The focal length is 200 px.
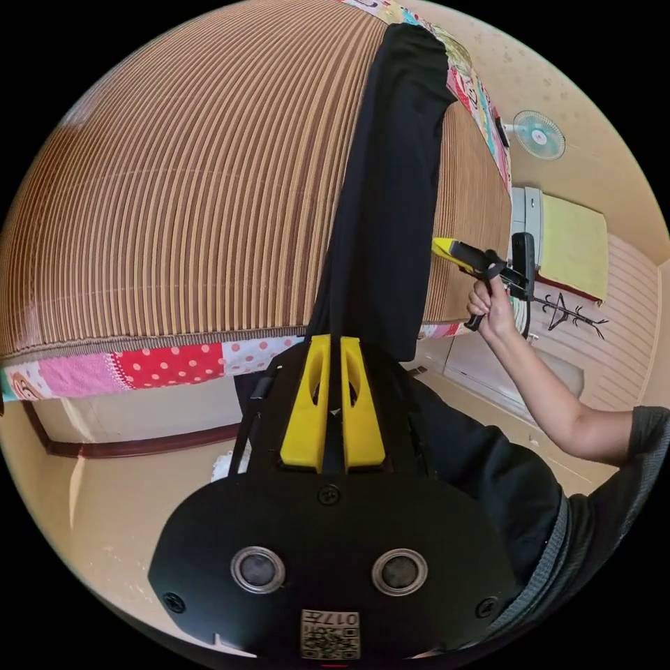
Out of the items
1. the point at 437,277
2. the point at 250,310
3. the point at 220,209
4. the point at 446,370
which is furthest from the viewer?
the point at 446,370

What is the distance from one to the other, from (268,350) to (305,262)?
0.411 feet

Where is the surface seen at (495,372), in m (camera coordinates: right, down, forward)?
(2.210, 0.439, 2.215)

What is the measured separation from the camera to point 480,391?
7.654 ft

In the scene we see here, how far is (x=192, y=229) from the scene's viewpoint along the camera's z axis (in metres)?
0.148

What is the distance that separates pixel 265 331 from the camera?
23.9cm

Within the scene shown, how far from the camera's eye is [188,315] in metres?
0.177

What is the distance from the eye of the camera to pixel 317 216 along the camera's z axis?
0.226 metres

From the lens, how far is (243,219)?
0.175 m

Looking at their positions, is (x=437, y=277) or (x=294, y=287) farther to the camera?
(x=437, y=277)

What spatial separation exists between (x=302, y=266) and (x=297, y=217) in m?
0.064

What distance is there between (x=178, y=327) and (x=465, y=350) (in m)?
3.233

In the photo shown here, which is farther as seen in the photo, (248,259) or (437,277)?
(437,277)

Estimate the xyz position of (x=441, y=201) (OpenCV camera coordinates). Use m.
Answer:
(0.240, -0.323, 0.349)

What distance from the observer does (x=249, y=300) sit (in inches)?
8.41

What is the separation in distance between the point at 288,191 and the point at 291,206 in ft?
0.066

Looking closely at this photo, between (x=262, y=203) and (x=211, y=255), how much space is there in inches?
3.19

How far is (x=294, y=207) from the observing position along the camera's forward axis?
0.669 feet

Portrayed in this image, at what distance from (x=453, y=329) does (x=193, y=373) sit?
0.710 metres

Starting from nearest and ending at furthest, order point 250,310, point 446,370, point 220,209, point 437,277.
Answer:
point 220,209 < point 250,310 < point 437,277 < point 446,370

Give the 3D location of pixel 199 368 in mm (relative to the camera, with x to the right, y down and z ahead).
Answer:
(-175, 34, 210)

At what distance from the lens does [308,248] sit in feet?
0.773
